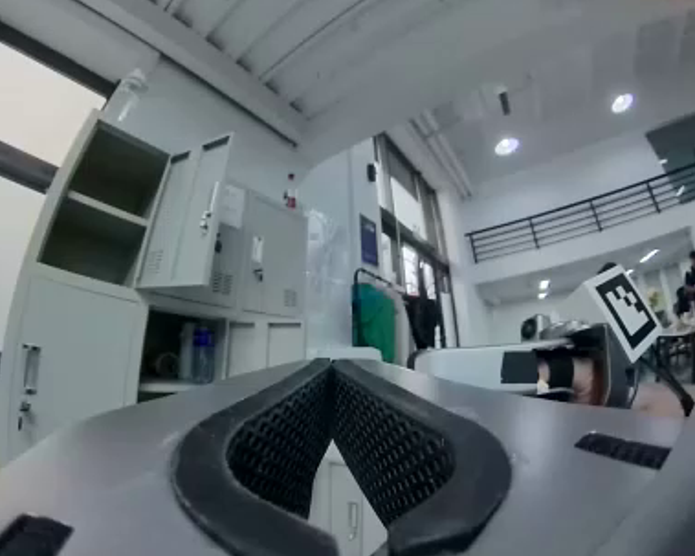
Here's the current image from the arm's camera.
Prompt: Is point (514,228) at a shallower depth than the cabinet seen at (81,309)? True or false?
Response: false

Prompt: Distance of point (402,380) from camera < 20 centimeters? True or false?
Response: true

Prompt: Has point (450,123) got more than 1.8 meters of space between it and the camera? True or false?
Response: true

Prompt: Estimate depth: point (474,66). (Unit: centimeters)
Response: around 126.0 centimeters

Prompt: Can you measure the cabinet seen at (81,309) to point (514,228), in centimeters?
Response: around 687.5 centimeters

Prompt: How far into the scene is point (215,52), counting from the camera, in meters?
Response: around 1.187 meters

